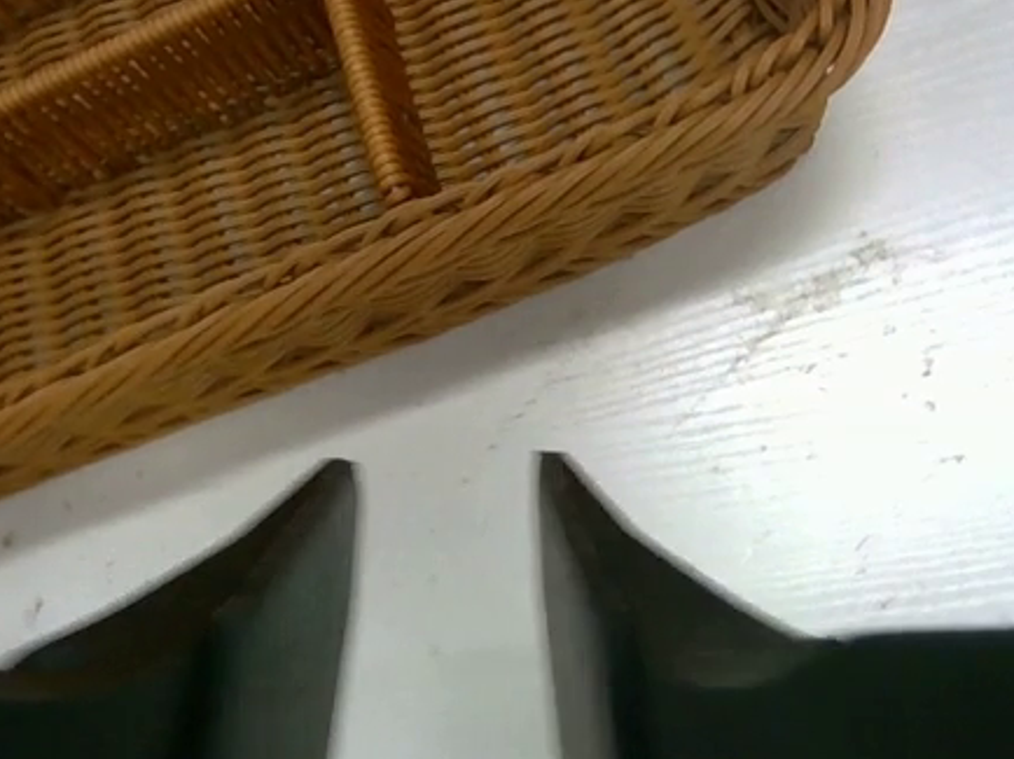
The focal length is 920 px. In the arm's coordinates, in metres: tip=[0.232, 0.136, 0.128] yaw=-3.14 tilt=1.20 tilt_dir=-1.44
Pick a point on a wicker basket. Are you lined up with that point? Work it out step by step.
Wicker basket: pixel (428, 237)
Spot straight below the gripper: (588, 547)
Gap right in the image: about -0.022 m
Gap up in the image: about 0.068 m
Image right, in the arm's axes = (cos(yaw), sin(yaw)) = (cos(-3.14), sin(-3.14)) = (-1.000, -0.002)
Image up, in the arm's axes = (-sin(yaw), cos(yaw)) = (0.002, -1.000)
Move = gap right * image right + gap up * image up = -0.022 * (-1.000, -0.002) + 0.068 * (0.002, -1.000) = (0.022, -0.068) m
Target = tip + move = (0.232, 0.136) + (0.022, -0.068) = (0.254, 0.068) m
Distance to move = sqrt(0.022^2 + (-0.068)^2) = 0.071 m
Lined up (within 0.02 m)? 0.071 >= 0.02, so no
